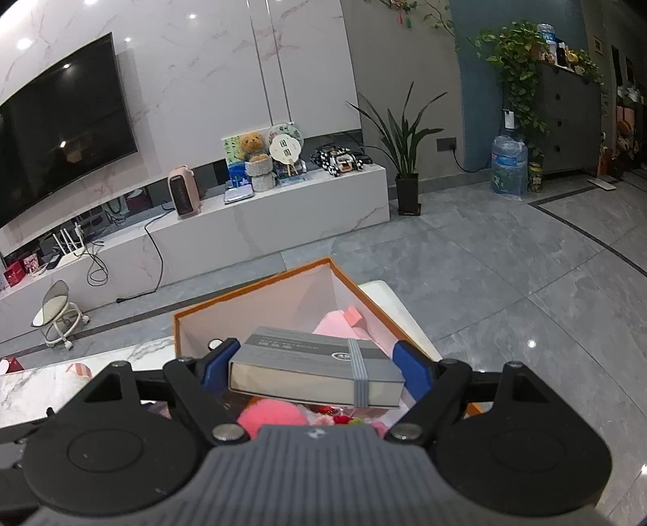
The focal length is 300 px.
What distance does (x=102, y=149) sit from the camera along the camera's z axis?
1.145 metres

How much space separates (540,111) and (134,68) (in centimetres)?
249.3

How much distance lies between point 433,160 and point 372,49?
82.1cm

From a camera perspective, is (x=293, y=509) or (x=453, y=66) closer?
(x=293, y=509)

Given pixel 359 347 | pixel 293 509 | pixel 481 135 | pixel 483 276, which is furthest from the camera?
pixel 481 135

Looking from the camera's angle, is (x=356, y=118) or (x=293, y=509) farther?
(x=356, y=118)

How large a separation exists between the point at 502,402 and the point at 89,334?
1681 mm

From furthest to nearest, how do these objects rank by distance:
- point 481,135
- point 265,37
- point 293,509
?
point 481,135, point 265,37, point 293,509

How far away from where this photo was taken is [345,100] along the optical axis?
1.465 m

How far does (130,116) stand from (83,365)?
4.575 feet

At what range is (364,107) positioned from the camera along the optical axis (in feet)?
4.959

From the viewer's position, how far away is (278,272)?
1.376m

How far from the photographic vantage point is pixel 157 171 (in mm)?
1393

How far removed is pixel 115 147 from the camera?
1.167 metres

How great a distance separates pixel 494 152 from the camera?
1.624m

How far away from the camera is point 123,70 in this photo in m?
1.052

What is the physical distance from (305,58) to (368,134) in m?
0.569

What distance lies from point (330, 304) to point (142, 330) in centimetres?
111.3

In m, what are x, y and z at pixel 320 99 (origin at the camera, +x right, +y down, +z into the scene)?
(0.011, -0.922, 1.432)

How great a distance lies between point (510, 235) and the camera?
1304mm

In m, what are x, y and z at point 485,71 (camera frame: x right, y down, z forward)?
(1.148, -1.385, 1.504)

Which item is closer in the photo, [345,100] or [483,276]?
[483,276]

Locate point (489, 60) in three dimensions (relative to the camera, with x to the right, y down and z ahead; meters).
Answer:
(1.130, -1.403, 1.391)
